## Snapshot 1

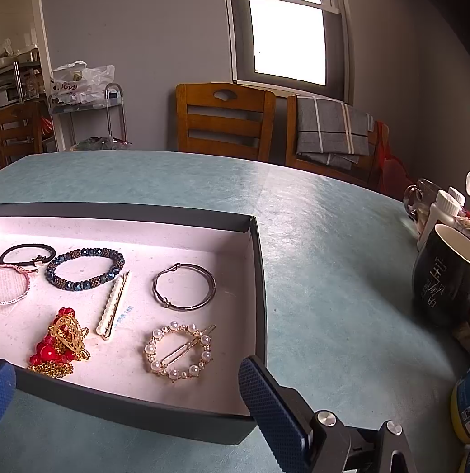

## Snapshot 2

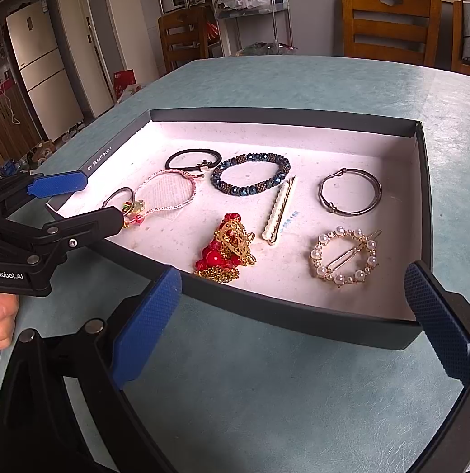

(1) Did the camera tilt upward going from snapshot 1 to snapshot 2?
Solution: no
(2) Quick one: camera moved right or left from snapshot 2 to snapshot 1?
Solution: right
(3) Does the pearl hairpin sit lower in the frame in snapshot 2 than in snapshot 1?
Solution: no
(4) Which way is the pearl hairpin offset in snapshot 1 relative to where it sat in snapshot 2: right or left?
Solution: left
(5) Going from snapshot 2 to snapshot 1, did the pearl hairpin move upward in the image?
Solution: no
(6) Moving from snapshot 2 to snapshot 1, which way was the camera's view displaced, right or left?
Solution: right
